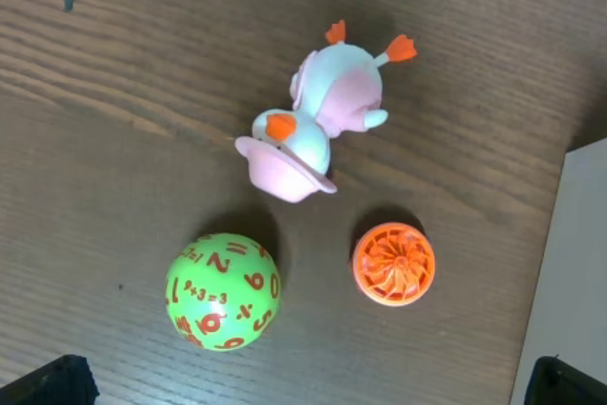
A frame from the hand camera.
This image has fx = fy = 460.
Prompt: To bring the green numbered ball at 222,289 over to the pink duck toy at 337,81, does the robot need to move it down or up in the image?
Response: up

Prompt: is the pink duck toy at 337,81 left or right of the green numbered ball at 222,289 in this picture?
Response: right

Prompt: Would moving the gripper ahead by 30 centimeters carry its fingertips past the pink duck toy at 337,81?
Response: yes

